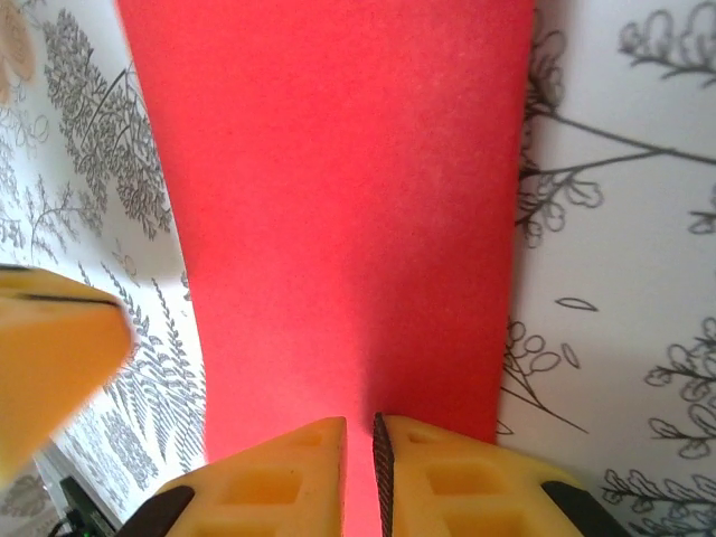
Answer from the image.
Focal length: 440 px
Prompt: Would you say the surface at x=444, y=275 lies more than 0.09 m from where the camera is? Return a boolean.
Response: False

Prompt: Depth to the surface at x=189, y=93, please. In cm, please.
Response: Approx. 9.7 cm

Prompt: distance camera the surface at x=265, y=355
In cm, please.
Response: Approx. 11.3 cm

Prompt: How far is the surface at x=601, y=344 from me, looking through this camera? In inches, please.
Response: Approx. 2.3 in

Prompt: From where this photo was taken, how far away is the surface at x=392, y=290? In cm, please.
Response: Approx. 7.8 cm

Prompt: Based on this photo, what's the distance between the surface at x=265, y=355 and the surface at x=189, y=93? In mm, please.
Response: Approx. 65 mm

